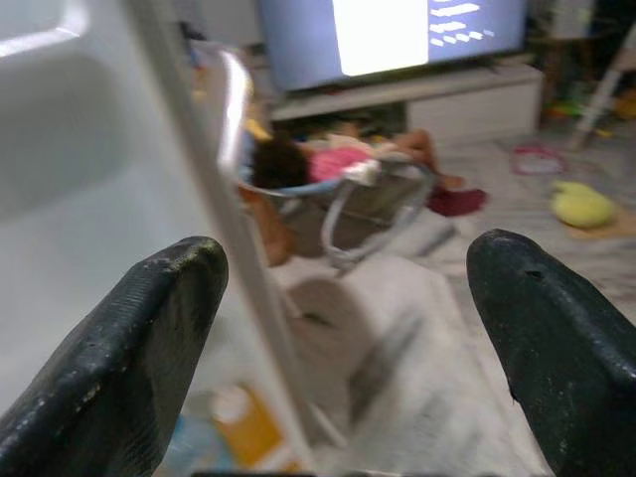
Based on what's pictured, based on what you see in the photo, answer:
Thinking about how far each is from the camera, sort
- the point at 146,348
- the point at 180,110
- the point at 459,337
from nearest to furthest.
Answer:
the point at 146,348
the point at 180,110
the point at 459,337

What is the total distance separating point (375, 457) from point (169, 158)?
748 millimetres

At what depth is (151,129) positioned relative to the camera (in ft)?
0.890

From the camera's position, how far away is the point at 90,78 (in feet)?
0.814

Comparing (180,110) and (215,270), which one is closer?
(215,270)

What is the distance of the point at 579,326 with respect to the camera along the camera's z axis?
0.208ft

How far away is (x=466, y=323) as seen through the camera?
1.014 metres

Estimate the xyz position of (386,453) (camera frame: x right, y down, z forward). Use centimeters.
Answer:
(12.9, 43.1, 80.7)

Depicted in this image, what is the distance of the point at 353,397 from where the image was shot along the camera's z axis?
906mm

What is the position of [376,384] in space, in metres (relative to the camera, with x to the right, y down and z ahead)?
(0.124, 0.333, 0.923)

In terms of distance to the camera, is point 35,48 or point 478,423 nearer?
point 35,48

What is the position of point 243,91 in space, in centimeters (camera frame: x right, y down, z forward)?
(-9.5, -17.8, 49.9)

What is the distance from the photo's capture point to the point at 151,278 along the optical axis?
0.071 m

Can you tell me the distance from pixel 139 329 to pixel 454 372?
0.958 meters

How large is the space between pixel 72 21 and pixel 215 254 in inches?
8.29

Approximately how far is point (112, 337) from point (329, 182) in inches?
42.86

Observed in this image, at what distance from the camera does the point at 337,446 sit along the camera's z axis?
83.2 cm

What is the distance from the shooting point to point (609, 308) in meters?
0.066

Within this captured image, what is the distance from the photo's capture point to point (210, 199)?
31.6 cm

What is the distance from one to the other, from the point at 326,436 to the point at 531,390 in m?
0.866

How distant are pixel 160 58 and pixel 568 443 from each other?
275mm

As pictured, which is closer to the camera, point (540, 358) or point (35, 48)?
point (540, 358)

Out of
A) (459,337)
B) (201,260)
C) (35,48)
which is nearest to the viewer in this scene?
(201,260)
